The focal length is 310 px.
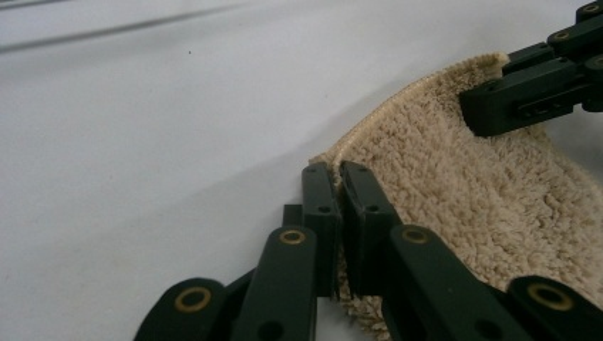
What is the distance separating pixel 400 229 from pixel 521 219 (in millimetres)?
78

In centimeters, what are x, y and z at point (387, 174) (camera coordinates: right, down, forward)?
(3.0, 0.1, 10.9)

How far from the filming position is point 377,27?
0.175 m

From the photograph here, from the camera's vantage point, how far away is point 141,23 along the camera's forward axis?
0.428 ft

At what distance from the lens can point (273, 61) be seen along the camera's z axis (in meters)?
0.142

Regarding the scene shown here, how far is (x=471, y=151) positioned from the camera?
12.9 centimetres

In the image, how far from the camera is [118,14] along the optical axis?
0.423 feet

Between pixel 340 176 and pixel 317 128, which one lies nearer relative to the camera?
pixel 340 176

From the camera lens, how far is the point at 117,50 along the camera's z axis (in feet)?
0.399

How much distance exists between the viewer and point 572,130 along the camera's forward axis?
187mm

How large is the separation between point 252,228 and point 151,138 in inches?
1.92

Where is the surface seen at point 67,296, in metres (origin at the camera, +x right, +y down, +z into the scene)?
(-0.065, 0.035, 0.085)

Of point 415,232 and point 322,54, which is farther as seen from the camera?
point 322,54

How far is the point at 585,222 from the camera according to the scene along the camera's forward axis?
4.74 inches

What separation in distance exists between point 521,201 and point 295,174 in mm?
91

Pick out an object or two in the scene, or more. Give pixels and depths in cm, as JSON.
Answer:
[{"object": "towel", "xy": [485, 192], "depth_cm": 11.9}]

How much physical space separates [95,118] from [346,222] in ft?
0.307

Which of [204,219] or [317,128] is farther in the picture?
[317,128]
